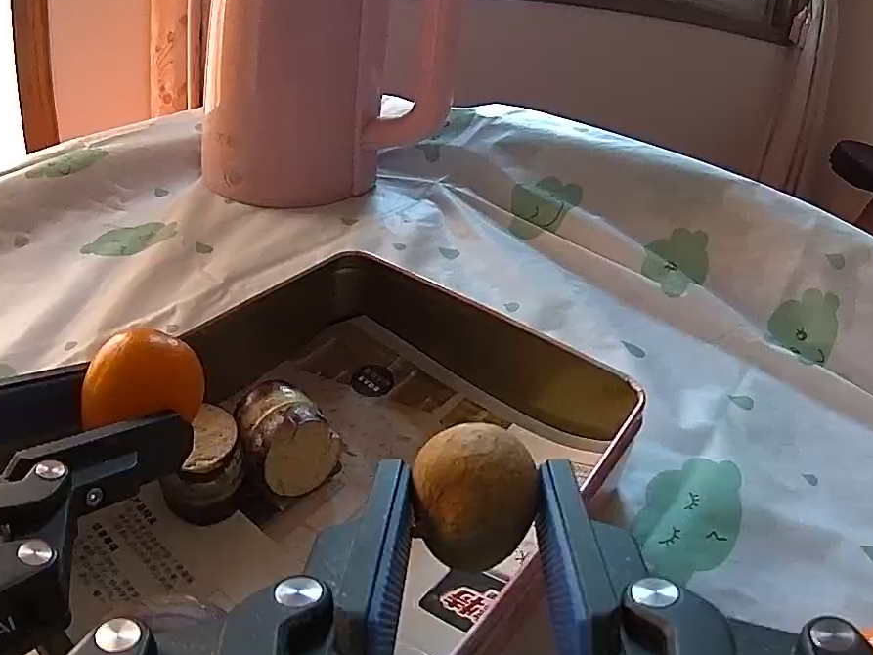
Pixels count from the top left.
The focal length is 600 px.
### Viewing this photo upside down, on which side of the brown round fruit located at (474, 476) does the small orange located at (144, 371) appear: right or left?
right

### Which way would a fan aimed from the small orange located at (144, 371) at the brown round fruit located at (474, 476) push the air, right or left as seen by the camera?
right

